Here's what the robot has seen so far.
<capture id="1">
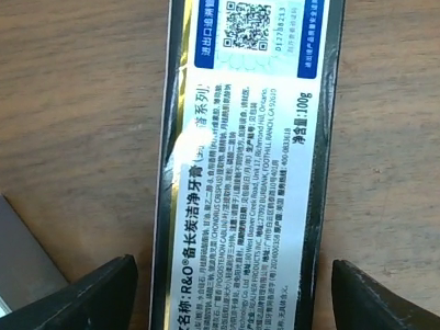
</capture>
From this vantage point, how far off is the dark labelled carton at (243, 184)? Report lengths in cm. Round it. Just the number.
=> 12
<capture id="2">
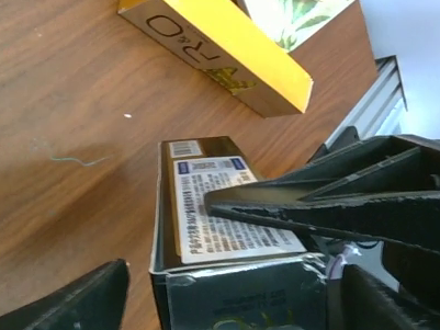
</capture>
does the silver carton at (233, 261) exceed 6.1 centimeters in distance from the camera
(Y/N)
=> Y
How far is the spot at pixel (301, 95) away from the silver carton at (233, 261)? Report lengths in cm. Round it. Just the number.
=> 31
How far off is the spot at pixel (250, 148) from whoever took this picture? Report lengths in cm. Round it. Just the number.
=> 43
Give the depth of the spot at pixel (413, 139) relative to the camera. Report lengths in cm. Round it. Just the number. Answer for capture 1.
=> 15
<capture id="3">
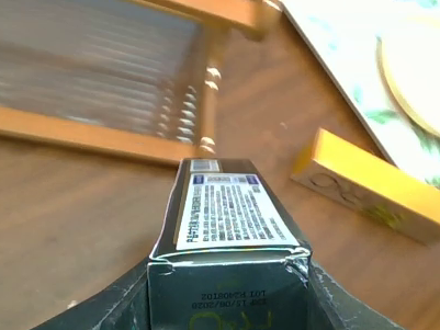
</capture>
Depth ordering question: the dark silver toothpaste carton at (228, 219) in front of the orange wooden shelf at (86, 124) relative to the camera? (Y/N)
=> Y
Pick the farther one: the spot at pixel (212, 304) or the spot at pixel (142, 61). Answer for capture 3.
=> spot at pixel (142, 61)
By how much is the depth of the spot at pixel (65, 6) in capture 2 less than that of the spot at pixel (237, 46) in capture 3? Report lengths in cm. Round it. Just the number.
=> 19
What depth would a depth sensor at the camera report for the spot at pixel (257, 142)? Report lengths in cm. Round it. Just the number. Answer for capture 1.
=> 12
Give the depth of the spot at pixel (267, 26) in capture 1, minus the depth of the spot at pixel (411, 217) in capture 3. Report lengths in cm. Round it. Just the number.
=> -31
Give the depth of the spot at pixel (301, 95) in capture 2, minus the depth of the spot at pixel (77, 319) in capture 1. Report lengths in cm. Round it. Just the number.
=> 31
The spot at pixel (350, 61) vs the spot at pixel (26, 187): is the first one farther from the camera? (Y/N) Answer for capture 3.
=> Y
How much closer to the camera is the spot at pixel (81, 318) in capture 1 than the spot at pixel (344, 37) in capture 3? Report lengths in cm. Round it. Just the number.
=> 45
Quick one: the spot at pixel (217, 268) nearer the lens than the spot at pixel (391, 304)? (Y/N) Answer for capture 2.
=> N
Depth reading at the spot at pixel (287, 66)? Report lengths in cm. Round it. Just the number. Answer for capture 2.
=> 40
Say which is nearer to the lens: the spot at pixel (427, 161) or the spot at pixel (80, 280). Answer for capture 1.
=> spot at pixel (80, 280)
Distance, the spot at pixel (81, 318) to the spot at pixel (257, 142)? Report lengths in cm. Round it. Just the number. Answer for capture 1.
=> 6
